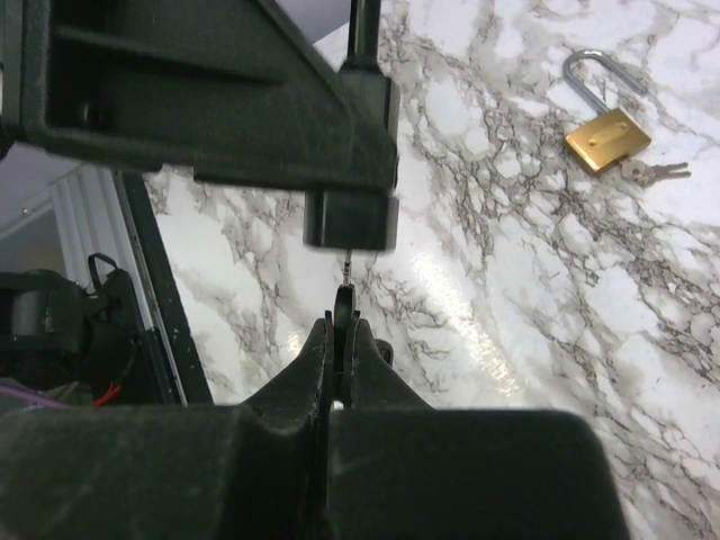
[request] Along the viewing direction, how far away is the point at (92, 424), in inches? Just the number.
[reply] 1.3
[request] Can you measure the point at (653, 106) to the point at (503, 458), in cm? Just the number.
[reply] 48.7
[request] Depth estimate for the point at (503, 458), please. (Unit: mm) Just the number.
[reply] 32
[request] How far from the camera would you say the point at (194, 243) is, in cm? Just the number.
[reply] 49.6
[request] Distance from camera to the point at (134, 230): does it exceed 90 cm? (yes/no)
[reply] no
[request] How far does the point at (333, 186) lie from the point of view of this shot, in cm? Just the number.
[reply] 11.2
